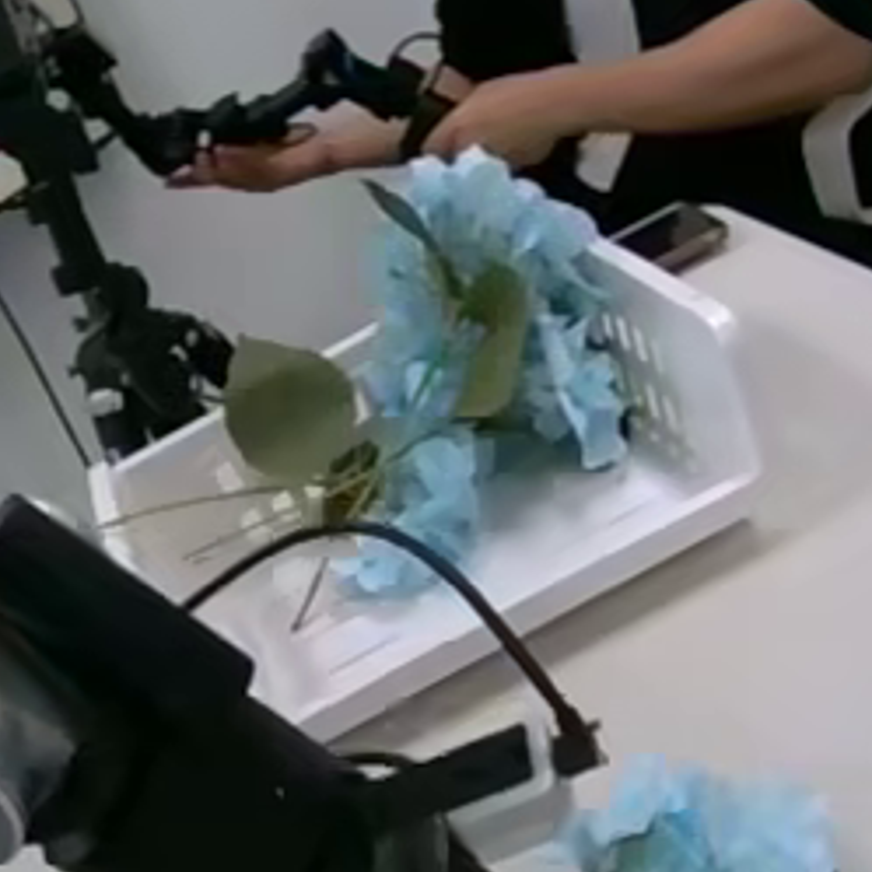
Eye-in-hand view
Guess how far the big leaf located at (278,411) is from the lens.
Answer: Approximately 929 mm.
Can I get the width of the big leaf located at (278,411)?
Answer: Approximately 87 mm.
